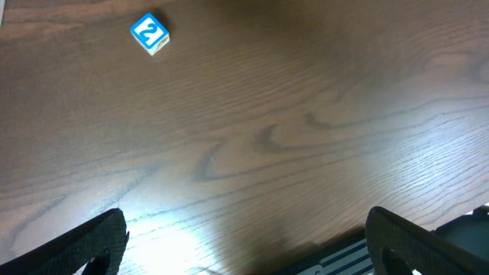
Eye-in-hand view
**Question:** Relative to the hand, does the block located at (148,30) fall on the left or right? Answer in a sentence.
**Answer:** For alignment with the block located at (148,30), the direction of travel is left.

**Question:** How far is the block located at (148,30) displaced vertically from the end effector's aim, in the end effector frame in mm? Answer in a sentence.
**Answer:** Measured in the wrist cam image, the block located at (148,30)'s vertical distance from the end effector's aim line is 64 mm up.

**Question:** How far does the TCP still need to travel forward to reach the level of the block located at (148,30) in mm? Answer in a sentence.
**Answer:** To be level with the block located at (148,30), the gripper must still advance 219 mm.

